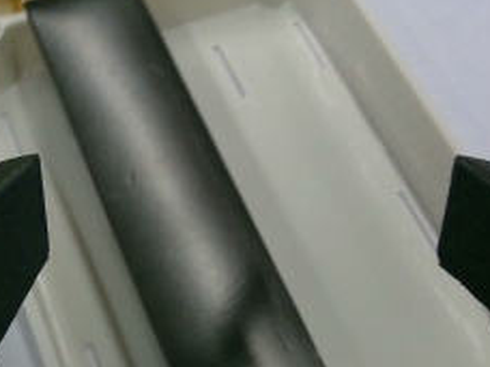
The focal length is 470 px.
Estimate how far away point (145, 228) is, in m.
0.161
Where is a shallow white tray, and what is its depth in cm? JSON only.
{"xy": [349, 93], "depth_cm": 26.5}
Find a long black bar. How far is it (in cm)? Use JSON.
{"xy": [177, 189], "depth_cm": 16.7}
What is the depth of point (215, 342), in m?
0.151
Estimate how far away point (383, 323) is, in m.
0.220
